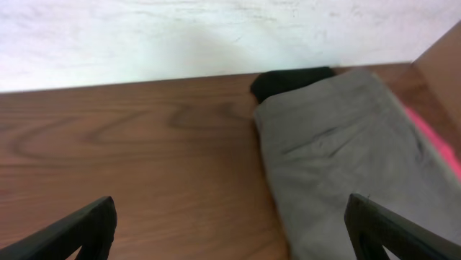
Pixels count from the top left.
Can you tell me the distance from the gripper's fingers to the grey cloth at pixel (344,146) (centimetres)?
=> 31.4
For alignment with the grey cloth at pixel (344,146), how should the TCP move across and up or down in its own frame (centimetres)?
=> right: 17.5, down: 10.1
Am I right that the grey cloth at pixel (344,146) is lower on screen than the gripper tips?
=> no
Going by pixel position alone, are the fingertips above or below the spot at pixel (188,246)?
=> above
